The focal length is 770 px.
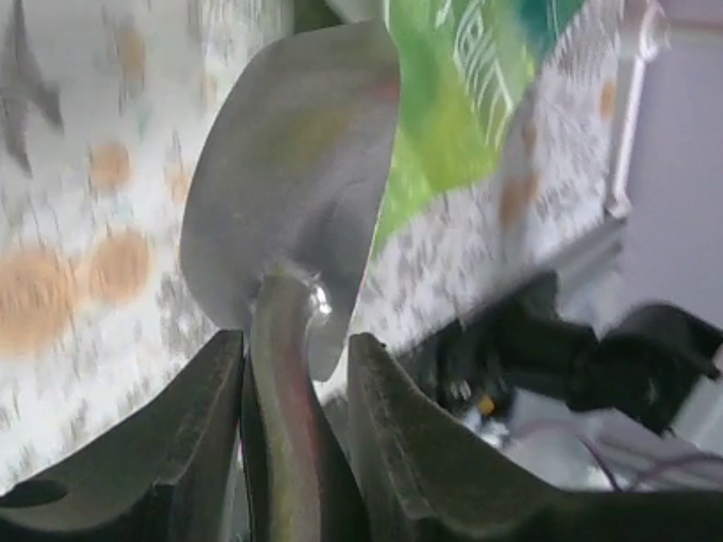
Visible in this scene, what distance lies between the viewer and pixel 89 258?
0.911ft

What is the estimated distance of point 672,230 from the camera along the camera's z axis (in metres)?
0.83

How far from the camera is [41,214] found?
0.843ft

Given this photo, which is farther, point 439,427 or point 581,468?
point 581,468

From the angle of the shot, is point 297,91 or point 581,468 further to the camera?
point 581,468

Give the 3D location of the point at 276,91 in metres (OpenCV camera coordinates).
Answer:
(-0.018, -0.038, 0.160)

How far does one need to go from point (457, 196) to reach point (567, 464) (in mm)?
343

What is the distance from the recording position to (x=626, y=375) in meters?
0.52

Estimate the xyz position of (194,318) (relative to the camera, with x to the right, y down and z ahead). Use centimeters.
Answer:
(-7.3, 2.1, 33.0)

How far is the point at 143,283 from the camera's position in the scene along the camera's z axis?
11.85 inches

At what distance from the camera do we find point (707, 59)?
76.4cm

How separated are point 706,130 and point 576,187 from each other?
0.646 ft

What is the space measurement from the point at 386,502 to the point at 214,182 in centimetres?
9.1

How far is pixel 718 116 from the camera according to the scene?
775 mm

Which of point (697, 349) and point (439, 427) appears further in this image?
point (697, 349)

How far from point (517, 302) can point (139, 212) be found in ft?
1.22

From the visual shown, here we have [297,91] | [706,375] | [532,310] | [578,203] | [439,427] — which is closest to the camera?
[439,427]

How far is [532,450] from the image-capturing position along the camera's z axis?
692 millimetres

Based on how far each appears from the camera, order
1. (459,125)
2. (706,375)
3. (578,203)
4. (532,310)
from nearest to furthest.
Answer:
(459,125) → (706,375) → (532,310) → (578,203)

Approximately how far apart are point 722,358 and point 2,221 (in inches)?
17.70

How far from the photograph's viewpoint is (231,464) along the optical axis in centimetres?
11.9

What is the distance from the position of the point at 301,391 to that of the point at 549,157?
537mm

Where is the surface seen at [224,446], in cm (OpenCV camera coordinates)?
(-1.9, 2.5, 10.7)
